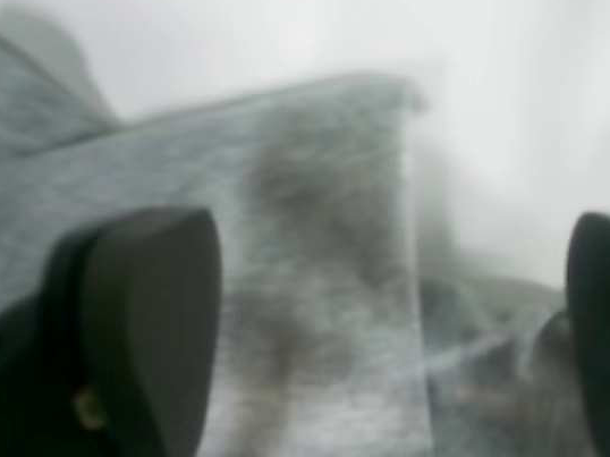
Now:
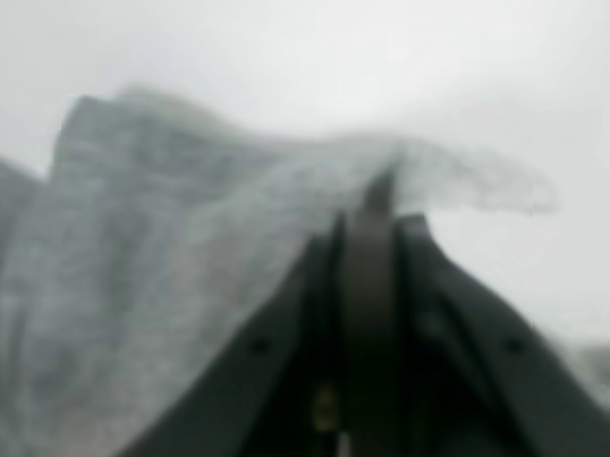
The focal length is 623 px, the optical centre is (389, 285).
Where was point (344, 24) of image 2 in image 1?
out of view
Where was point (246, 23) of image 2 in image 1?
out of view
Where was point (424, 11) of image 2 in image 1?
out of view
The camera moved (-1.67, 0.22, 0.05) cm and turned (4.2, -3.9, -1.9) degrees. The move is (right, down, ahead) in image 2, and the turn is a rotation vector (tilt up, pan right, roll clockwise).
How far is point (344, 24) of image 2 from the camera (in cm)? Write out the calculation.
Same point in image 1: out of view, so can't triangulate
Depth: about 18.5 cm
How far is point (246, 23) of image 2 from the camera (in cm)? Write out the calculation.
Same point in image 1: out of view, so can't triangulate
Depth: about 19.3 cm
